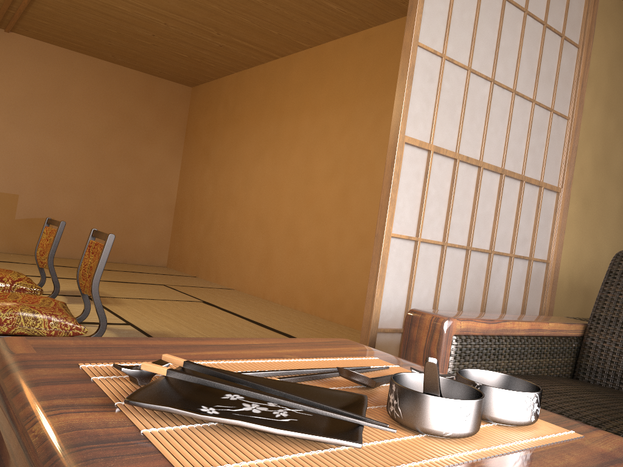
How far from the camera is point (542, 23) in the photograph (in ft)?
6.65

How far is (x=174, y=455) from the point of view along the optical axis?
0.35m

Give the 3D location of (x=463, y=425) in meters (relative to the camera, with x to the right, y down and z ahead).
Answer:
(0.13, 0.15, 0.45)

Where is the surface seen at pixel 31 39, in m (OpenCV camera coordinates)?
(-3.22, -2.36, 6.22)

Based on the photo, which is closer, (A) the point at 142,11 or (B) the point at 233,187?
(A) the point at 142,11

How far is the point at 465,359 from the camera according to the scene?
1226 mm

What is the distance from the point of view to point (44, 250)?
12.3 feet

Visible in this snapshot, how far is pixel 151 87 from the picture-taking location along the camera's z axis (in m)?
7.09

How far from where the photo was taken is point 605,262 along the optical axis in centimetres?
259

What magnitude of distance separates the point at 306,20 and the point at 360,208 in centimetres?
168

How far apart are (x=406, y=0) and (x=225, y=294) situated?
3106mm

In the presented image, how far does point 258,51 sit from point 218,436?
18.4ft

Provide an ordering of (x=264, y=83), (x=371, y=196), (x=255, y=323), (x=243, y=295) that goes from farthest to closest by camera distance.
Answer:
1. (x=264, y=83)
2. (x=243, y=295)
3. (x=371, y=196)
4. (x=255, y=323)

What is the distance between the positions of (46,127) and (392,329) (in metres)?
6.03

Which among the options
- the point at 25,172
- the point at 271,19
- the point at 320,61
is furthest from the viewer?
the point at 25,172

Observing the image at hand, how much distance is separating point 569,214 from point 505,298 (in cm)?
60

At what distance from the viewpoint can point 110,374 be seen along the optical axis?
50cm

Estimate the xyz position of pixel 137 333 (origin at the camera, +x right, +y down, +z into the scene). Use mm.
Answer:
(-971, 497, 3005)

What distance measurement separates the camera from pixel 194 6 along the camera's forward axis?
182 inches

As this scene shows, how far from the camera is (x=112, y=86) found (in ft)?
22.3

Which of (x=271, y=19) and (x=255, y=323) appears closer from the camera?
(x=255, y=323)

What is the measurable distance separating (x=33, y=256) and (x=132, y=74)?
2597 millimetres
